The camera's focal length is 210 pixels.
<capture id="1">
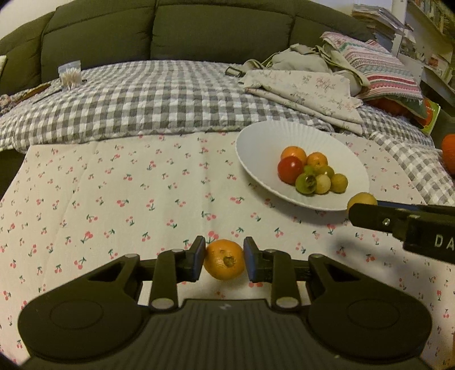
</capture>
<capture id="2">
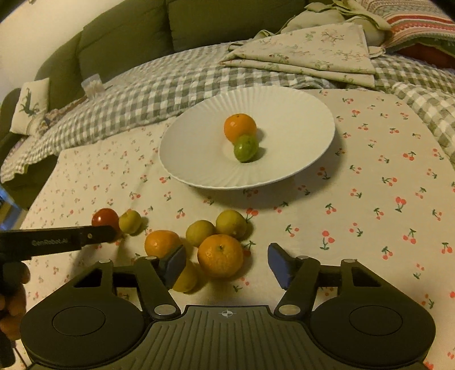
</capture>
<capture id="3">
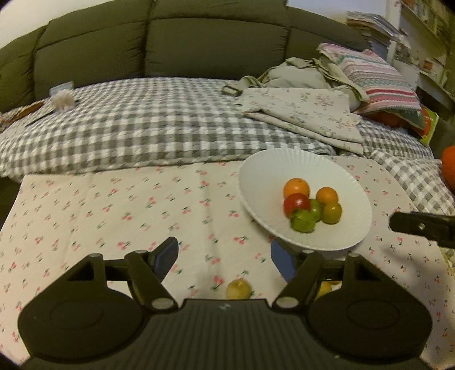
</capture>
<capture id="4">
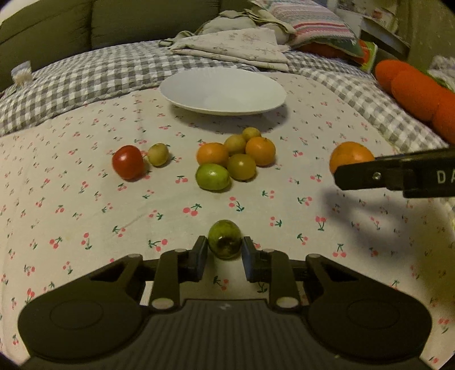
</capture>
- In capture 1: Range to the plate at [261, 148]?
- 33.2 cm, roughly.
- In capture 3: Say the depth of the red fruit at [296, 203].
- The camera is 27.0 cm from the red fruit at [296, 203].
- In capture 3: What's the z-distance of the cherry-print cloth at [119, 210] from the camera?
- Estimated at 28.6 cm.
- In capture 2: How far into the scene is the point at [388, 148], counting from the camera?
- About 19.5 cm.
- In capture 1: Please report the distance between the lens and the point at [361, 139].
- About 40.2 cm from the camera.
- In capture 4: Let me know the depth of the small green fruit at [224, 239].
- 14.9 cm or so.
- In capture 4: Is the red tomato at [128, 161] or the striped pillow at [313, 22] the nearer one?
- the red tomato
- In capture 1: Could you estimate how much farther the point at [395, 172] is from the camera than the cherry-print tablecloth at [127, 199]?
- The point at [395, 172] is 6.4 cm farther back.
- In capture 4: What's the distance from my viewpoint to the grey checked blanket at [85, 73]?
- Close to 34.7 cm.
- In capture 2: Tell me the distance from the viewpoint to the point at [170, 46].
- Looks like 74.2 cm.
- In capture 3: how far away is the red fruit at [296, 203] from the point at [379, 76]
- Somewhere around 62.9 cm.
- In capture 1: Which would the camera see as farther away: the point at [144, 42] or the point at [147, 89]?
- It's the point at [144, 42].
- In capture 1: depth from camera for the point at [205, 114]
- Estimated at 38.1 cm.
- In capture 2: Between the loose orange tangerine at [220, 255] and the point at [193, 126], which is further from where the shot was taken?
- The point at [193, 126] lies farther out.
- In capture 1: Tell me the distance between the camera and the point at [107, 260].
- It's about 19.8 cm away.
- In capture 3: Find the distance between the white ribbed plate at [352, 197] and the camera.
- Close to 30.3 cm.
